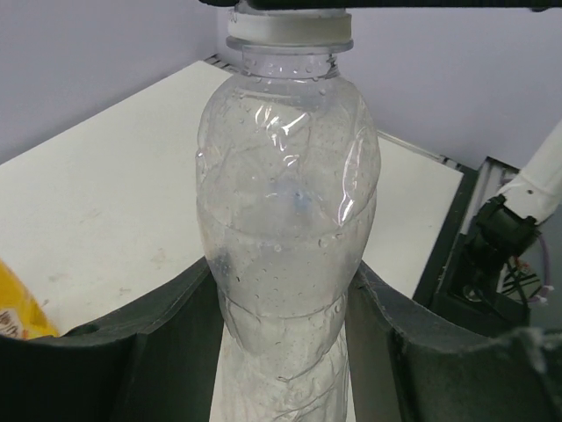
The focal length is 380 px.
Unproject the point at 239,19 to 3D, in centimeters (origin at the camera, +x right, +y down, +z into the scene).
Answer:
(-0.9, -4.3, 8.7)

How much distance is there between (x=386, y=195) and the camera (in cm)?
71.6

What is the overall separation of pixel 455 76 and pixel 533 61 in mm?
137

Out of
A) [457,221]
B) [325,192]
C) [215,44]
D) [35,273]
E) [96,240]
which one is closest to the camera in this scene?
[325,192]

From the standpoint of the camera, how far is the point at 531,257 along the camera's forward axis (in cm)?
65.0

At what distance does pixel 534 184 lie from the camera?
481mm

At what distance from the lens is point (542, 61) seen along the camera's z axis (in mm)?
656

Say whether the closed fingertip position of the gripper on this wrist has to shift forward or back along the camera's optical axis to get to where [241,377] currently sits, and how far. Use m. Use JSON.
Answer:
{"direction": "back", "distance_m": 0.023}

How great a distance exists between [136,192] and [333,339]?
1.980 ft

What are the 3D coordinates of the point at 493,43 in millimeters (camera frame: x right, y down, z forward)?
(392, -309, 682)

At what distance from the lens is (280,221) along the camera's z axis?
0.095 m

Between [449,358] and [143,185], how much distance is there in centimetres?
67.9

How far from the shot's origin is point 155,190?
663mm

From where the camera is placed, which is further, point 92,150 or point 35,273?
point 92,150

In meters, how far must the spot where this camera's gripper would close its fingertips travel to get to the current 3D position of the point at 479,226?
0.503

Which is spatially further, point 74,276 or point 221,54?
point 221,54

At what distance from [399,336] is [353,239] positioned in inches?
1.58

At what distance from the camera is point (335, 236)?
0.328 feet

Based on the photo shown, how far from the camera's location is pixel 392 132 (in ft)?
2.958

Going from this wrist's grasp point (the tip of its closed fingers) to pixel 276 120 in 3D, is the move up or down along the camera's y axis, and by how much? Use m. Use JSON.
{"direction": "up", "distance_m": 0.040}

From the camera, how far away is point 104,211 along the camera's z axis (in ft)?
2.041

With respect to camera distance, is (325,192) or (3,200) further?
(3,200)

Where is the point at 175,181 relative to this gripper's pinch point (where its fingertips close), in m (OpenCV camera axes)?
(-0.188, -0.071, 0.534)

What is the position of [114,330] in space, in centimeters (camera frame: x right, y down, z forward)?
(-3.2, 2.3, 7.4)

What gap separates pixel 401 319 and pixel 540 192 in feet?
1.671

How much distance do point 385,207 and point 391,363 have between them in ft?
2.143

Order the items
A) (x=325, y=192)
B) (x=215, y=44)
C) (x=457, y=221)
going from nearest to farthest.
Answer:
(x=325, y=192) < (x=457, y=221) < (x=215, y=44)
